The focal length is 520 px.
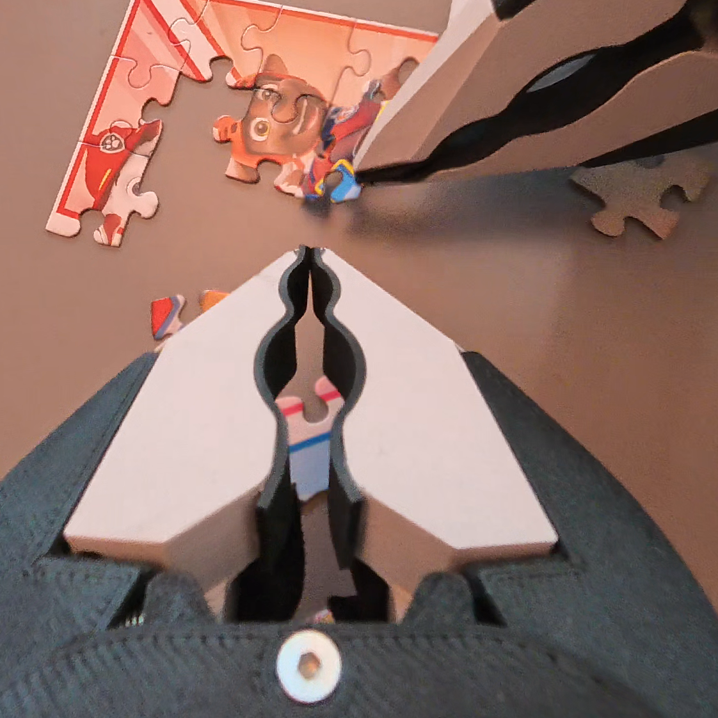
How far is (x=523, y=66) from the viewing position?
0.409 ft

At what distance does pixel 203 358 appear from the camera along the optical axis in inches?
3.62

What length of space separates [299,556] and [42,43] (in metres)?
0.235

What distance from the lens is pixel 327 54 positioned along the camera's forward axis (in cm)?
19.6

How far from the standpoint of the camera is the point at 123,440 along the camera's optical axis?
76 millimetres

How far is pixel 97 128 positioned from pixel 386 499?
0.665ft

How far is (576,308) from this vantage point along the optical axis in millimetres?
188

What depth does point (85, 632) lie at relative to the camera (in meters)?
0.056

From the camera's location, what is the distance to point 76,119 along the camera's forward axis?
0.197 metres

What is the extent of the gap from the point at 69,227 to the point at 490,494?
7.59 inches

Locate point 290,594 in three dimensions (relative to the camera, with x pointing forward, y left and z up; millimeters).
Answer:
(183, 25, -79)

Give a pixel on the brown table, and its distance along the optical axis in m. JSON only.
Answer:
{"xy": [563, 359], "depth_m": 0.187}

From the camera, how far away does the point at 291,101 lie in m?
0.195

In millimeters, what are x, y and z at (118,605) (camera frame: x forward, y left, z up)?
(59, 27, -27)

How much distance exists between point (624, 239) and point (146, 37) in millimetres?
206
